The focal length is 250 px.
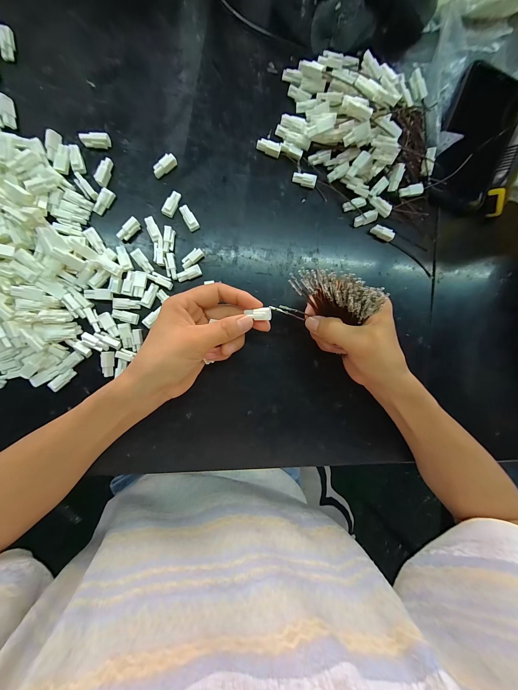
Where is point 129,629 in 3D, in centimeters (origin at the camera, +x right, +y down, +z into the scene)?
(-8.6, 18.8, 16.8)

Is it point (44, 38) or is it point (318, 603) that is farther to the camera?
point (44, 38)

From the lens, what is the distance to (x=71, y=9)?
24.4 centimetres

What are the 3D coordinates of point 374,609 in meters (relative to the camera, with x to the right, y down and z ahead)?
(0.090, 0.206, 0.200)

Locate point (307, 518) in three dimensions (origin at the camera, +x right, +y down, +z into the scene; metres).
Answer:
(0.056, 0.201, 0.295)

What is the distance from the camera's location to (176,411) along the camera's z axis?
0.27 m

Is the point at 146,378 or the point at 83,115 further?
the point at 83,115

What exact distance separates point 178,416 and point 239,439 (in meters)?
0.07

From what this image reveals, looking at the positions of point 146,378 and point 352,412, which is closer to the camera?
point 146,378

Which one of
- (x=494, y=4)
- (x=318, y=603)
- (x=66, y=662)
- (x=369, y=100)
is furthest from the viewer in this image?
(x=494, y=4)

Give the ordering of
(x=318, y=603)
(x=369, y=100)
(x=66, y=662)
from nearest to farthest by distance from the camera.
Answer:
(x=66, y=662), (x=318, y=603), (x=369, y=100)

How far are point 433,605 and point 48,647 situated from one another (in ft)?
0.93

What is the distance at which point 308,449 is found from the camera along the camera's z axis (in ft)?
0.98

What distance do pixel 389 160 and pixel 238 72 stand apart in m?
0.18

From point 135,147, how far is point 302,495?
51.8 cm

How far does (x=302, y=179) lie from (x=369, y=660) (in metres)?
0.40

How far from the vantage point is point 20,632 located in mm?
170

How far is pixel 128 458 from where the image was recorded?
26.6cm

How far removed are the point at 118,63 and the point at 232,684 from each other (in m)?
0.50

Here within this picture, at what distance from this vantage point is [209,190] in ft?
0.87

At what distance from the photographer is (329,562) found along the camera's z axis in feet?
0.78

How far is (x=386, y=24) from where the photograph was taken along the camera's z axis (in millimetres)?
252

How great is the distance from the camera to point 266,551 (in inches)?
9.10
